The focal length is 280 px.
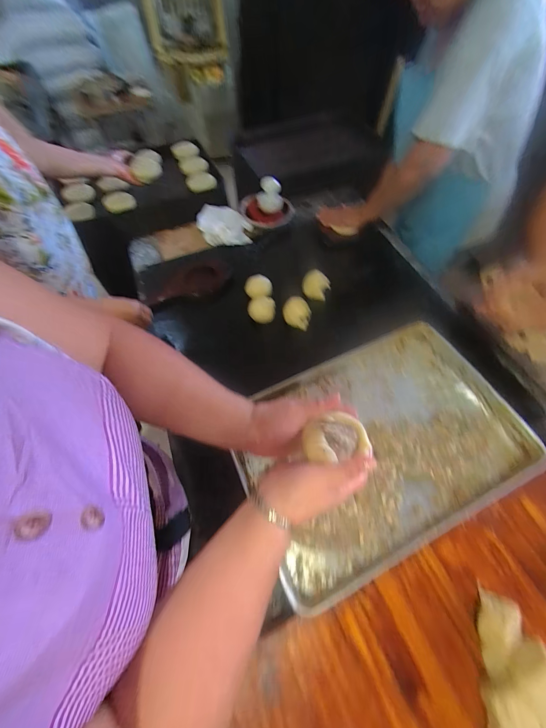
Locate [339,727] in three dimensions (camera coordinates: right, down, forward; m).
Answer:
(0.097, 0.532, 0.412)

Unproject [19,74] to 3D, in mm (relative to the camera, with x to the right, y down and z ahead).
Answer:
(-1532, -1747, 1703)

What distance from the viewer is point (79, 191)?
0.989m

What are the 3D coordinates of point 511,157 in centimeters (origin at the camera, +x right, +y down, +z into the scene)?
(65.2, -56.6, 77.1)

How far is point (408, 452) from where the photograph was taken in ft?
1.926

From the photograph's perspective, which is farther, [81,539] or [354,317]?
[354,317]

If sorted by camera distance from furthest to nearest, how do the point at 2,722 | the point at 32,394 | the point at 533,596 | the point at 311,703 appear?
1. the point at 533,596
2. the point at 311,703
3. the point at 32,394
4. the point at 2,722

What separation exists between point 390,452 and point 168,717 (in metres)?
0.508

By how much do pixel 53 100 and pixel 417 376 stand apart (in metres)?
2.651

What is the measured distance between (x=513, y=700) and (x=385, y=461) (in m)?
0.345

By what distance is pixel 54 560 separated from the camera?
16.3 centimetres

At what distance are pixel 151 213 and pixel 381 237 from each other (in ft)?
2.723

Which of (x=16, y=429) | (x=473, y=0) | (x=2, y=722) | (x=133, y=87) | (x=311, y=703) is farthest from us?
(x=133, y=87)

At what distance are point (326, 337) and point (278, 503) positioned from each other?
2.521 feet

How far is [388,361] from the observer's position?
754 mm

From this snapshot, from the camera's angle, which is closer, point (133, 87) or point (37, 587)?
point (37, 587)

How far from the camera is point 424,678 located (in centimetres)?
44.5

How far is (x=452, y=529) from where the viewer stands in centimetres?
52.7

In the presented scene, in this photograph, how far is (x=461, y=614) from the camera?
472 mm

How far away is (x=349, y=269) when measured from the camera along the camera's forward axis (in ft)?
3.176

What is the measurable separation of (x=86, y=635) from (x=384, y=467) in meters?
0.480

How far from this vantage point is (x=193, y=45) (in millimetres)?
1879

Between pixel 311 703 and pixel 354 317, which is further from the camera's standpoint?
pixel 354 317
